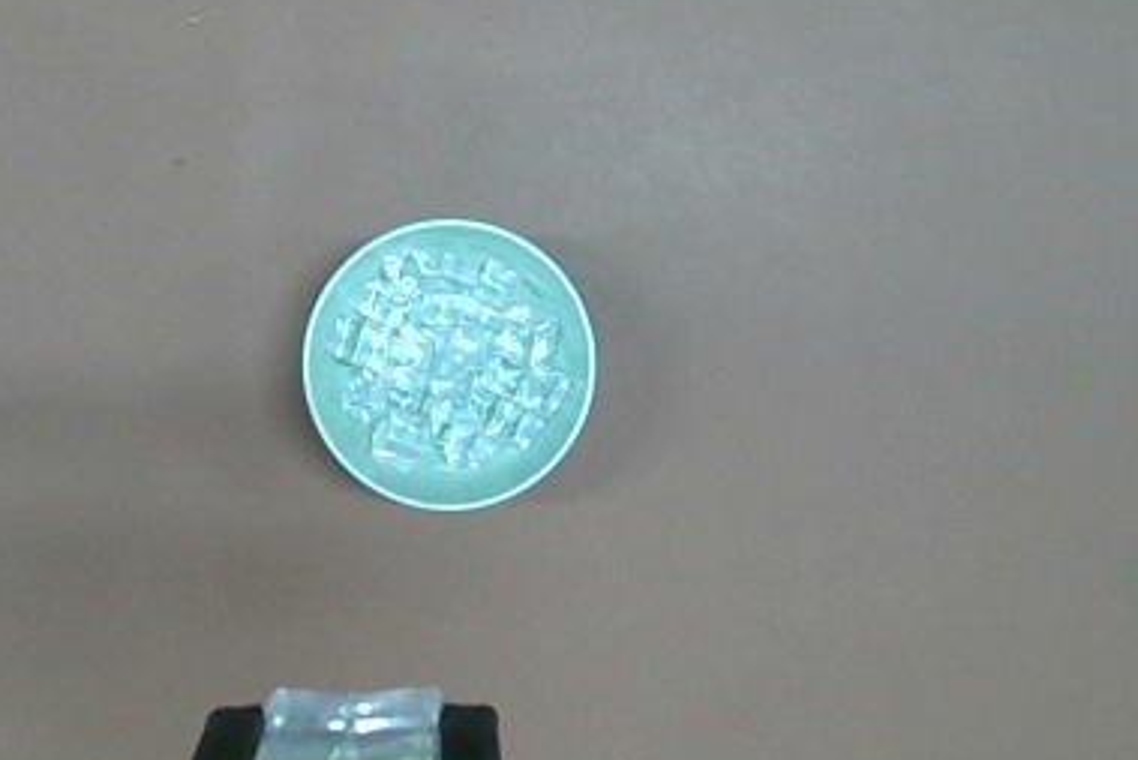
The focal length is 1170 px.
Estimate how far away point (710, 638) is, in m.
0.60
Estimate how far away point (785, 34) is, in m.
0.57
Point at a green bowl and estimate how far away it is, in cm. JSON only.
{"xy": [442, 491], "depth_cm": 55.8}
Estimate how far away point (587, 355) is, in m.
0.54
